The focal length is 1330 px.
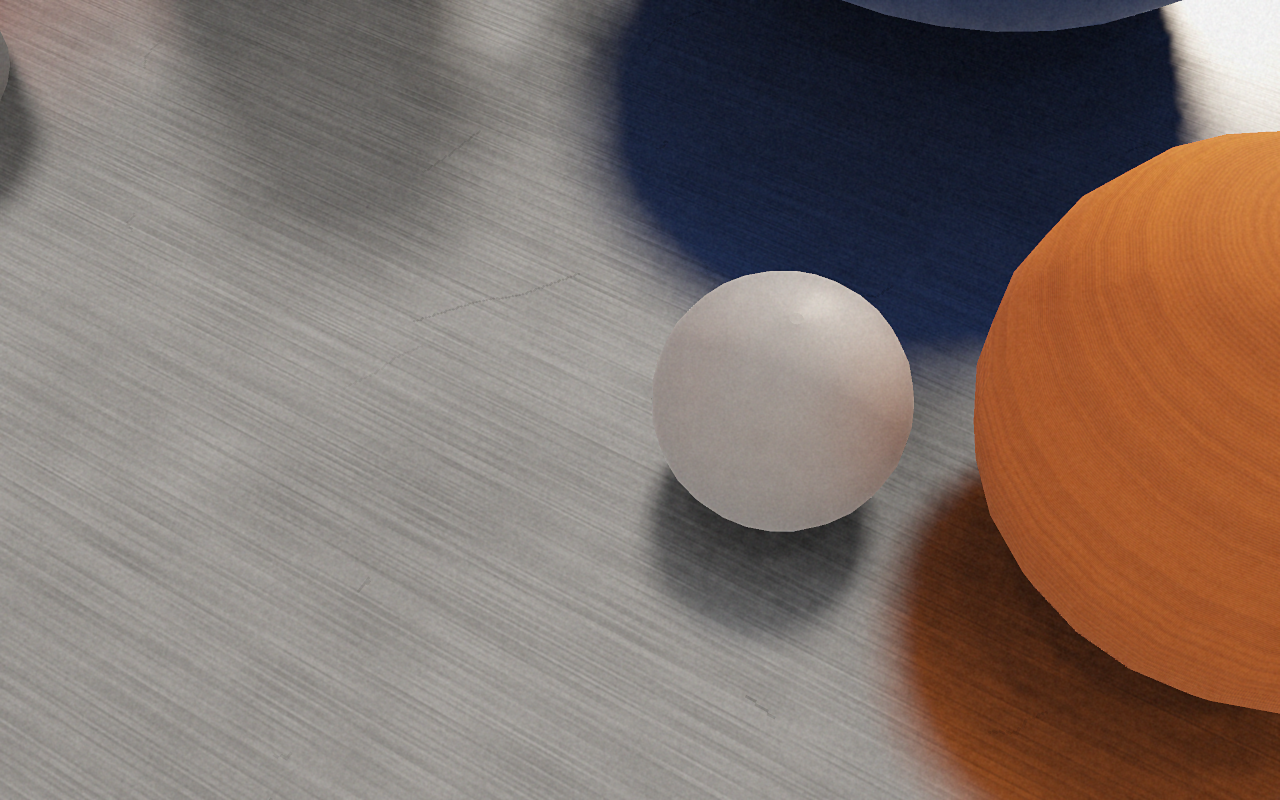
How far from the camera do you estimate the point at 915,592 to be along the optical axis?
0.21 metres

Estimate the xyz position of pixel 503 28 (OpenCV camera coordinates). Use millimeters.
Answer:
(-29, -79, 283)

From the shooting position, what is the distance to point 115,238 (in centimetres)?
24.6

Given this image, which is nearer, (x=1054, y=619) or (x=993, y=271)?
(x=1054, y=619)

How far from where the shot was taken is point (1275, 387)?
0.485 ft

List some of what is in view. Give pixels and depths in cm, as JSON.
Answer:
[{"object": "ball", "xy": [782, 400], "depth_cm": 18.3}]

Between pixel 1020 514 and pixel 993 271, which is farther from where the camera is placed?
pixel 993 271

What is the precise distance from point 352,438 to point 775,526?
0.07 meters

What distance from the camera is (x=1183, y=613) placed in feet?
0.52

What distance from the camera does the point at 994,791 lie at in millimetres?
189

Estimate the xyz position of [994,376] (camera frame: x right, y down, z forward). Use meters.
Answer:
(0.048, -0.003, 0.178)

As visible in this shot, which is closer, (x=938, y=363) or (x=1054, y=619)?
(x=1054, y=619)

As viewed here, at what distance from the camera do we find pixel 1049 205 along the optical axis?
10.08 inches

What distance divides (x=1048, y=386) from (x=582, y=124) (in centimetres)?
13.0

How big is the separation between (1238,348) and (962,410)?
3.09 inches

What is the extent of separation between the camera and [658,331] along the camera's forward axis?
236 millimetres

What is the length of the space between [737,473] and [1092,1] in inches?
4.64

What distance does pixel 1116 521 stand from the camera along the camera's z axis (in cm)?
16.0
